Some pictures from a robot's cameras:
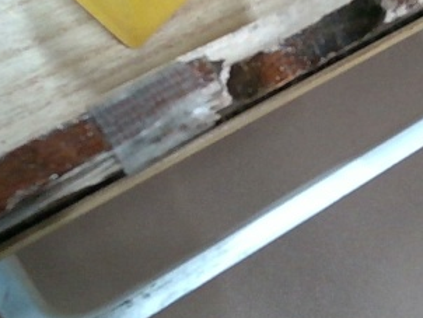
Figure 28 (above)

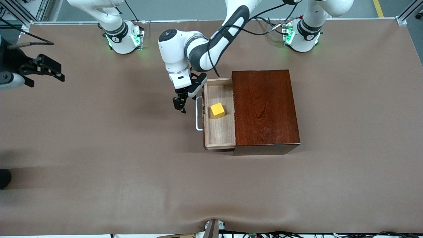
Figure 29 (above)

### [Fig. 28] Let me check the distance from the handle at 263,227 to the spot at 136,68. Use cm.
6.7

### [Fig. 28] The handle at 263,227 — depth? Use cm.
13.9

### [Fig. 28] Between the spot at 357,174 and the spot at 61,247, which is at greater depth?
spot at 61,247

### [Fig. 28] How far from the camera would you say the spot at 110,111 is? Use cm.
10.4

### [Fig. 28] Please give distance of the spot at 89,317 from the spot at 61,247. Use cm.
15.2

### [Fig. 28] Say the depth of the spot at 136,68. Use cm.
17.2

